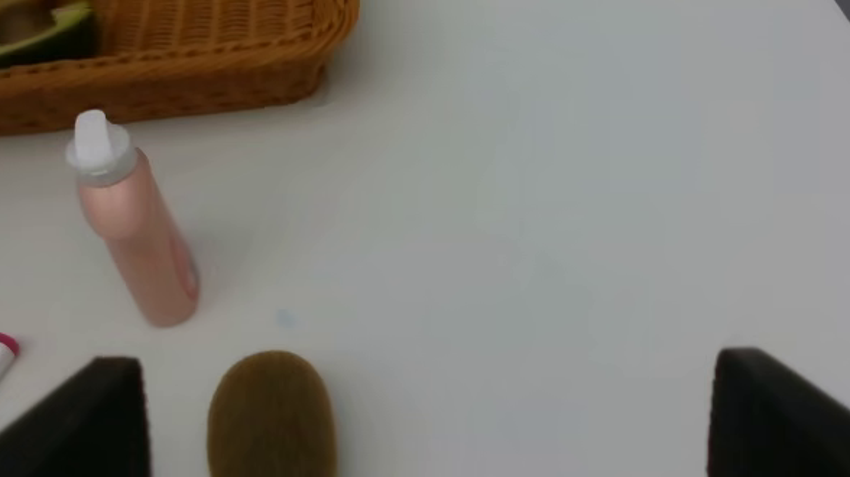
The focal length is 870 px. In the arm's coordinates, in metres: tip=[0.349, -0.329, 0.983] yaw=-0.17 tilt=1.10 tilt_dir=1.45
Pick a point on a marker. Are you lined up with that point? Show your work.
Marker: at (6, 350)
Where the gripper would land, going straight down: below the image
Gap right in the image ~ -0.223 m
Gap up in the image ~ 0.164 m
Image right, in the arm's axes = (cos(yaw), sin(yaw)) = (cos(-0.17), sin(-0.17)) = (0.986, -0.169)
Image up, in the arm's axes = (-sin(yaw), cos(yaw)) = (0.169, 0.986)
Move = gap right * image right + gap up * image up = -0.223 * (0.986, -0.169) + 0.164 * (0.169, 0.986) = (-0.192, 0.199) m
Goal = tip + move = (0.349, -0.329) + (-0.192, 0.199) = (0.157, -0.130) m
Length of the move = sqrt((-0.192)**2 + 0.199**2) = 0.277 m
Lined up (within 0.02 m)? 0.277 >= 0.02, so no
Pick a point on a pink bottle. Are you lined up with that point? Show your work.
Pink bottle: at (125, 210)
Where the gripper would land, going straight down: below the image
Gap right in the image ~ -0.138 m
Gap up in the image ~ 0.180 m
Image right, in the arm's axes = (cos(yaw), sin(yaw)) = (cos(-0.17), sin(-0.17)) = (0.986, -0.169)
Image up, in the arm's axes = (-sin(yaw), cos(yaw)) = (0.169, 0.986)
Move = gap right * image right + gap up * image up = -0.138 * (0.986, -0.169) + 0.180 * (0.169, 0.986) = (-0.106, 0.201) m
Goal = tip + move = (0.349, -0.329) + (-0.106, 0.201) = (0.243, -0.128) m
Length of the move = sqrt((-0.106)**2 + 0.201**2) = 0.227 m
Lined up (within 0.02 m)? 0.227 >= 0.02, so no
